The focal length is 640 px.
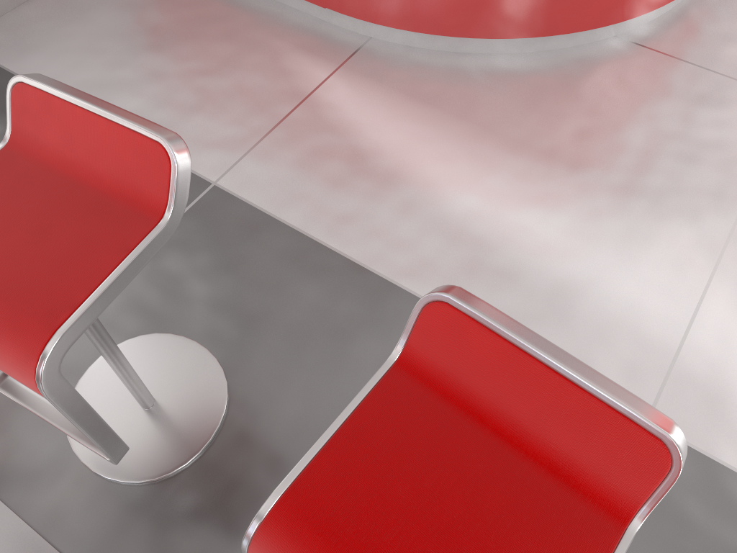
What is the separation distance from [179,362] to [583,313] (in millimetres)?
1155

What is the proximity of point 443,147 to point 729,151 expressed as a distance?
990 mm

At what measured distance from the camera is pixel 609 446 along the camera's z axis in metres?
0.81

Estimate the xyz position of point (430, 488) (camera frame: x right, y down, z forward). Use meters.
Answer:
(0.08, 0.28, 0.84)

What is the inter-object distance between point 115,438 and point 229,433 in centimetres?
45

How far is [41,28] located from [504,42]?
74.0 inches

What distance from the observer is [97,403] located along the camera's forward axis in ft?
5.54

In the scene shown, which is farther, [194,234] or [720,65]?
[720,65]

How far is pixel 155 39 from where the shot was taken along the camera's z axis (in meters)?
2.58

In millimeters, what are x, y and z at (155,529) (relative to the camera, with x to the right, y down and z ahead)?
(-507, 604, 1523)

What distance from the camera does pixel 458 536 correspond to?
811mm

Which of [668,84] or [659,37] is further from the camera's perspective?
[659,37]

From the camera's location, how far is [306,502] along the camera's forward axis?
836 mm

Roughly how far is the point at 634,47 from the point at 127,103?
198cm

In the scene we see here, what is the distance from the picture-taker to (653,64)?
2478 mm

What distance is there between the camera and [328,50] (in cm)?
253

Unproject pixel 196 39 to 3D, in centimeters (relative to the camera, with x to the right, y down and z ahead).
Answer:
(-69, -95, 257)

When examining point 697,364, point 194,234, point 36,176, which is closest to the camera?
point 36,176

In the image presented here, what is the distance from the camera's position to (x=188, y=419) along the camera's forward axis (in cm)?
166

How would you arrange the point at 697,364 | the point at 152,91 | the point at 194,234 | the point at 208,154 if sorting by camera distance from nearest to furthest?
the point at 697,364, the point at 194,234, the point at 208,154, the point at 152,91

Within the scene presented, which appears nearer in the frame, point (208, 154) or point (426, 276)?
point (426, 276)

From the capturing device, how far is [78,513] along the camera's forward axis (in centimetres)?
154

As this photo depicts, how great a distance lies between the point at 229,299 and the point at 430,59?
1.29m
